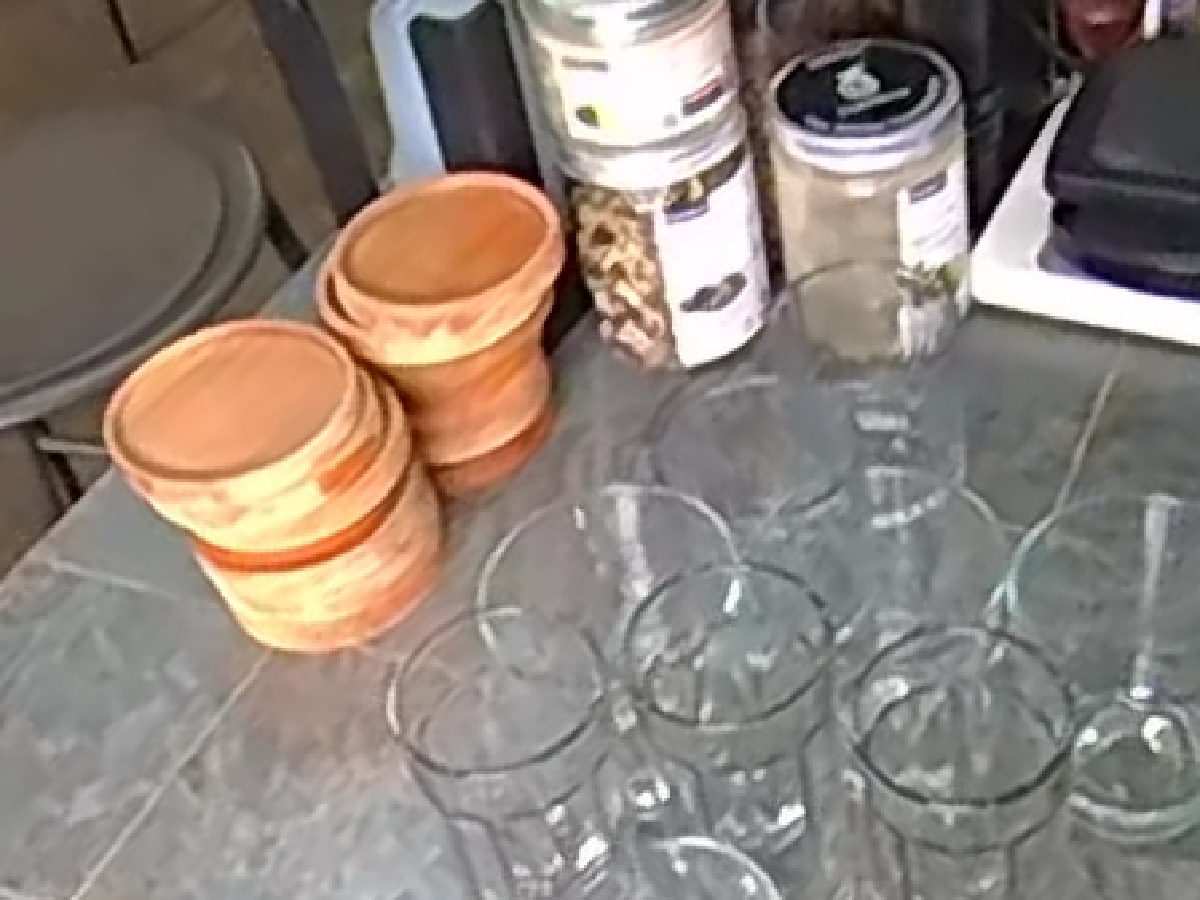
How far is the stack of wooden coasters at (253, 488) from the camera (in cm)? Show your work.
Opposite edges: (182, 338), (402, 620)
Actual size ~ 15.5 cm
Size in the image = sqrt((402 - 182)**2 + (620 - 338)**2) = 358 px
Focal length ~ 1800 px
Distance from the camera = focal length * actual size / size in the image = 1800 * 15.5 / 358 = 77.9 cm
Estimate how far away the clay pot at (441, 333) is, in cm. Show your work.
Opposite edges: (449, 174), (449, 497)
Actual size ~ 14.8 cm
Size in the image = 497 - 174 = 323 px
Distance from the camera = focal length * actual size / size in the image = 1800 * 14.8 / 323 = 82.5 cm
